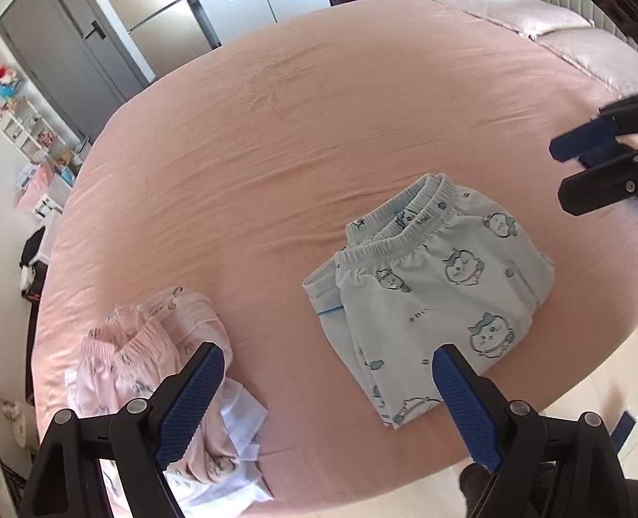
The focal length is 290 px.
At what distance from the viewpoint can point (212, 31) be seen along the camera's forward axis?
1.257m

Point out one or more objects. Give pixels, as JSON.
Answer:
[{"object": "bed", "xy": [331, 106]}, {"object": "pink crumpled garment", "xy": [165, 348]}]

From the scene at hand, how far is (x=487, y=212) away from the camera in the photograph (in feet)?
0.800

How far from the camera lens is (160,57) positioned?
4.198 ft

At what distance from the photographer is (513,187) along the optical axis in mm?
307

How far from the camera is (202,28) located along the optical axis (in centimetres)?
122.1

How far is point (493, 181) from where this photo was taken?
12.51 inches
